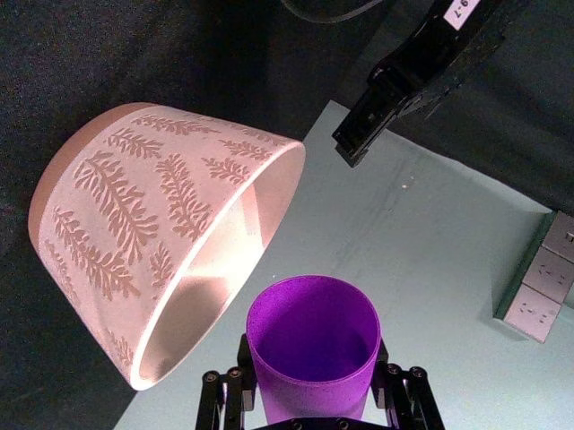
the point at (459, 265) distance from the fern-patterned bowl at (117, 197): 775 mm
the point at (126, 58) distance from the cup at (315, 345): 152 mm
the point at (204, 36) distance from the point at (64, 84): 82 mm
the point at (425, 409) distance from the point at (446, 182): 752 mm
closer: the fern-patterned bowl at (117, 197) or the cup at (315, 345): the fern-patterned bowl
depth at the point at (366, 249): 773 mm
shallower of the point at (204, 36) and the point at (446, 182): the point at (204, 36)
